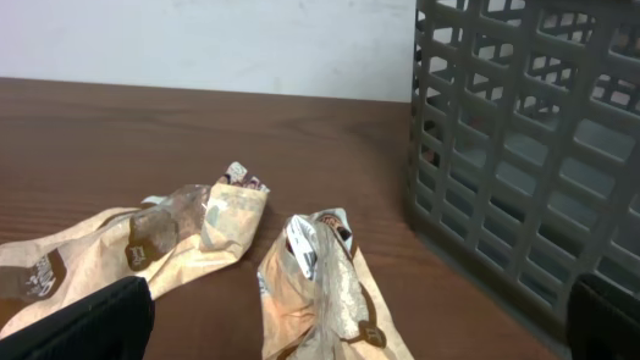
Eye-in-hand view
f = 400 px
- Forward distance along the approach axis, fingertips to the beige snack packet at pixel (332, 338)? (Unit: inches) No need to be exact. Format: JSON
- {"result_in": 4}
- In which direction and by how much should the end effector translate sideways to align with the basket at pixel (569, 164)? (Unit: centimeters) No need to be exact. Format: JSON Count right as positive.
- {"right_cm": 13}
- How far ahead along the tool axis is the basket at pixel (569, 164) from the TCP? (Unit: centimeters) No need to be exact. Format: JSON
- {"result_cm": 12}
